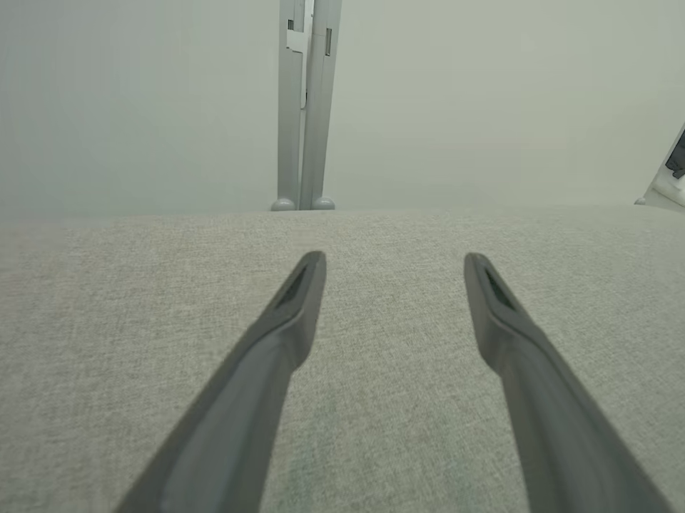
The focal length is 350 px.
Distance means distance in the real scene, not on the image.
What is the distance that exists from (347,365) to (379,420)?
29 mm

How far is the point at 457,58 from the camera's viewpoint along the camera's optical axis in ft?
1.801

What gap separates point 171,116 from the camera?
0.490m

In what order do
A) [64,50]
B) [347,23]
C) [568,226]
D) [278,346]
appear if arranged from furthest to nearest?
[347,23], [64,50], [568,226], [278,346]

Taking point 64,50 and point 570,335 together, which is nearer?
point 570,335

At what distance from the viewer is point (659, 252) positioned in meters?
0.304

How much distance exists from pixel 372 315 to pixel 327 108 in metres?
0.445

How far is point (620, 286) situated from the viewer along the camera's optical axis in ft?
0.780

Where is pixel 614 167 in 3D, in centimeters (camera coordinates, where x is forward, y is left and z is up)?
(80.7, -69.8, 23.1)

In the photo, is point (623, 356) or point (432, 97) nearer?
point (623, 356)

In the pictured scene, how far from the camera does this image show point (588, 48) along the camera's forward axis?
1.992 ft

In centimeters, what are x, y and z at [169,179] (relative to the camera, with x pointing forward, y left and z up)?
(53.5, 25.1, 11.3)

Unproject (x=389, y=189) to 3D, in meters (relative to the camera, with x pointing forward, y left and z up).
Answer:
(0.654, -0.091, 0.127)

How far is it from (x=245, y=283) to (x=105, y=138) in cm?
41.8

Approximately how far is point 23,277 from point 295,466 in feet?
0.577

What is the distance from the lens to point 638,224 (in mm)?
369

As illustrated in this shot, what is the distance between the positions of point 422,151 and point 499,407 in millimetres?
553

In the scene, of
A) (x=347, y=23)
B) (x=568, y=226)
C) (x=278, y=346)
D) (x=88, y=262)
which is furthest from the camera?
(x=347, y=23)

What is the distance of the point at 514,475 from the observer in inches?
4.80

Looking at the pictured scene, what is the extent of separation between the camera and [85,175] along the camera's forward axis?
501 mm

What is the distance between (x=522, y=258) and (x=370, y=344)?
16.0 centimetres

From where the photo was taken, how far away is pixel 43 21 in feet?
1.318

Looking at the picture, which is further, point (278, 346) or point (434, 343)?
point (434, 343)
